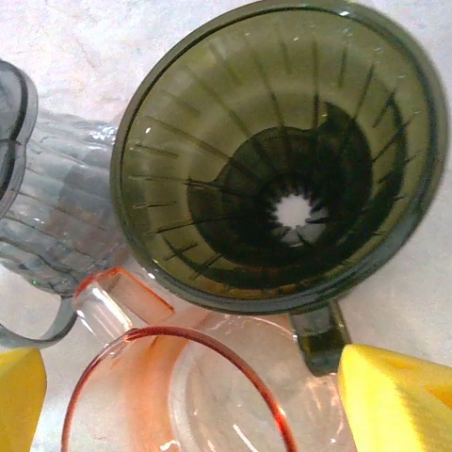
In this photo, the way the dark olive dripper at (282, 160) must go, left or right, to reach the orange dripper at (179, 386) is left.
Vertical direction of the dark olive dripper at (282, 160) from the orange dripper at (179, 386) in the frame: up
